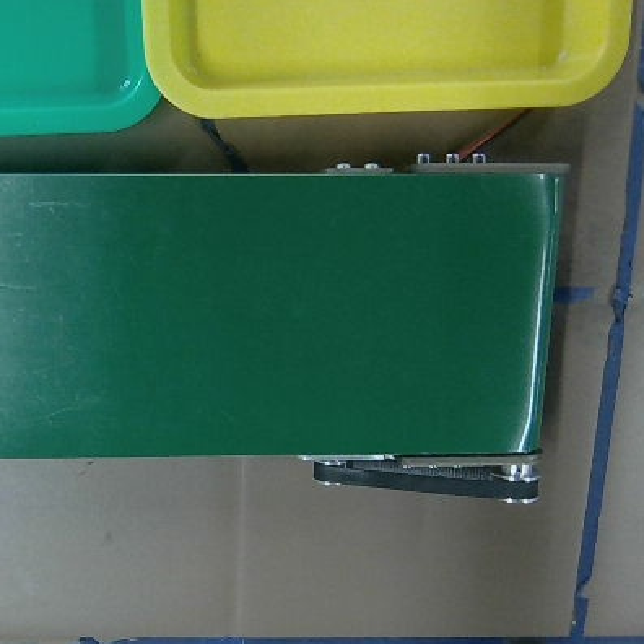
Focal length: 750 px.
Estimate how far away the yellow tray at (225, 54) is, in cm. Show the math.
Real span ≈ 25.6 cm
Opposite edges: (148, 56), (623, 56)
Apparent span = 623 - 148 = 475 px
Depth = focal length · real span / apparent span = 750 · 25.6 / 475 = 40.4 cm
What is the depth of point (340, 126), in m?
0.439
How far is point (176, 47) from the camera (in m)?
0.405
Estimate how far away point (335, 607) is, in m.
0.508
